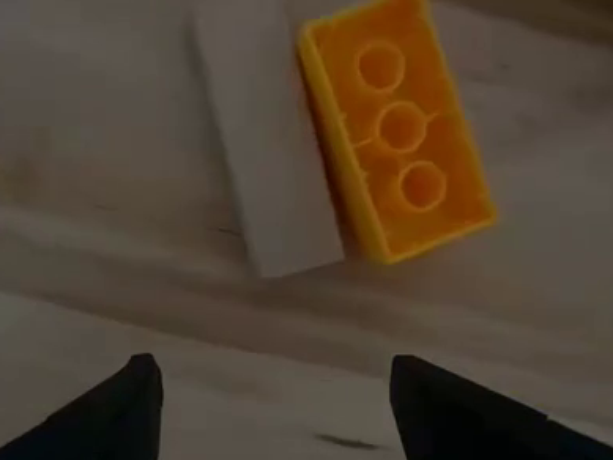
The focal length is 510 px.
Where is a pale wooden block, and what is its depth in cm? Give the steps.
Location: (243, 29)
Edges: (223, 142), (311, 122)
Apparent size = sqrt((311 - 223)^2 + (142 - 122)^2) = 90 px
Real size: about 2.6 cm
Depth = focal length * real size / apparent size = 510 * 2.6 / 90 = 14.7 cm
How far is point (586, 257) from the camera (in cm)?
16.2
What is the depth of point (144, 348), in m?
0.155
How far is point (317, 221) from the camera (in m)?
0.143
